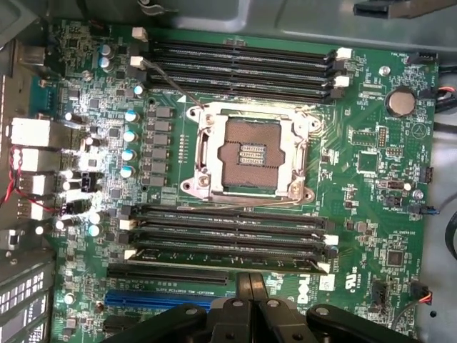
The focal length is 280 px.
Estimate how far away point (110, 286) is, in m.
0.22
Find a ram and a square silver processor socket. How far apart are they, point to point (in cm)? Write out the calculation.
Ram: at (228, 255), depth ≈ 21.4 cm
Square silver processor socket: at (248, 156), depth ≈ 21.7 cm
Offset across the image ≈ 7.7 cm
Depth offset = 21.7 - 21.4 = 0.3 cm
Straight-line distance = √(offset across the image² + depth offset²) = √(7.7² + 0.3²) = 7.7 cm
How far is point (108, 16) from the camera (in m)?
0.20
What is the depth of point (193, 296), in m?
0.22
